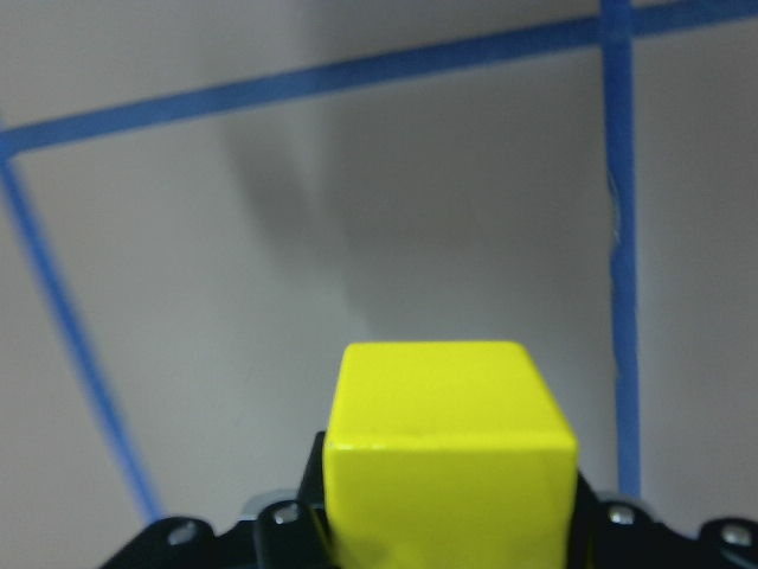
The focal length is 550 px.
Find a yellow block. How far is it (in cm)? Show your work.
Pixel: (451, 443)
Edges: (323, 455), (576, 455)
Apparent size = 576 - 323 = 253 px
Actual size ≈ 5.0 cm
Depth = focal length × actual size / apparent size = 550 × 5.0 / 253 = 10.9 cm
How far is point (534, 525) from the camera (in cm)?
11.4
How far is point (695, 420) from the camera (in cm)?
24.9
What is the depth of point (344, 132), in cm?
21.5
